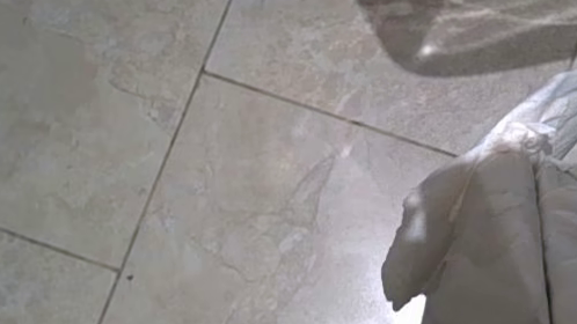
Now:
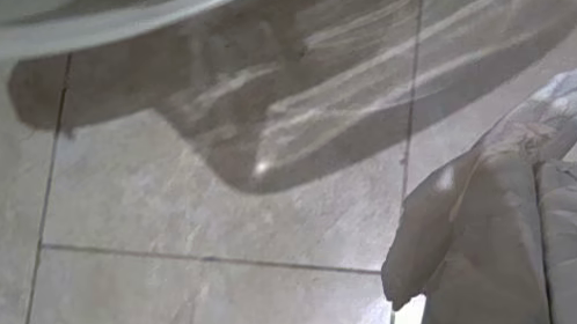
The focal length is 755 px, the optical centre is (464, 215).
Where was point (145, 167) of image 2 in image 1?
[317, 23]
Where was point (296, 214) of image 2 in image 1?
[449, 102]
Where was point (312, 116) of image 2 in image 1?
[485, 14]
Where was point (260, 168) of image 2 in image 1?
[425, 50]
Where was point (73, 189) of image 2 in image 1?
[245, 26]
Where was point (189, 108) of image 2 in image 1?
out of view
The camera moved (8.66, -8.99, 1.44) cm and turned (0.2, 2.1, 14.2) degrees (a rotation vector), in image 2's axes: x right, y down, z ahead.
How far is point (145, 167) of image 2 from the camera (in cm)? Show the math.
In image 1: (317, 23)
Lens distortion: small
Without the rotation = (317, 23) rotated by (-0.2, -2.1, -14.2) degrees = (246, 70)
Shift in x = 246 - 145 = 101 px
Pixels from centre = 246 - 464 = -218 px
Depth = (focal length * move right - pixels from centre * move ahead) / shift = (755 * 8.66 - (-218) * 1.44) / 101 = (6538.3 - (-313.92)) / 101 = 6852.22 / 101 = 67.8 cm
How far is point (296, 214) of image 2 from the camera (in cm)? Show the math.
In image 1: (449, 102)
Lens distortion: small
Without the rotation = (449, 102) rotated by (-0.2, -2.1, -14.2) degrees = (395, 115)
Shift in x = 395 - 296 = 99 px
Pixels from centre = 395 - 464 = -69 px
Depth = (focal length * move right - pixels from centre * move ahead) / shift = (755 * 8.66 - (-69) * 1.44) / 99 = (6538.3 - (-99.36)) / 99 = 6637.66 / 99 = 67.0 cm
